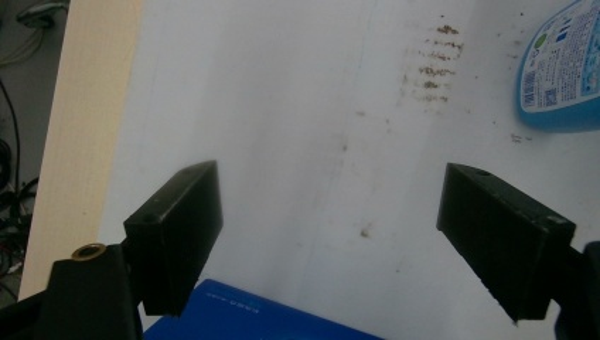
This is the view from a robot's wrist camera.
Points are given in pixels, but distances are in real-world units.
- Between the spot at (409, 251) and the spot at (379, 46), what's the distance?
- roughly 174 millimetres
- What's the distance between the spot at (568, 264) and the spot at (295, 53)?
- Estimated: 240 millimetres.
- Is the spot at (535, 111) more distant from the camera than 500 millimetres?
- no
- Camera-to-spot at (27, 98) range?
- About 1185 millimetres.
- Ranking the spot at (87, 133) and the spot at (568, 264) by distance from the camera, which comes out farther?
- Probably the spot at (87, 133).
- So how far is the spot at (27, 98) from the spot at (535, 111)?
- My estimate is 1582 millimetres.
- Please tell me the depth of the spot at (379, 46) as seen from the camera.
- Roughly 253 millimetres from the viewpoint.
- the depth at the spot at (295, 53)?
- It's roughly 263 millimetres from the lens.
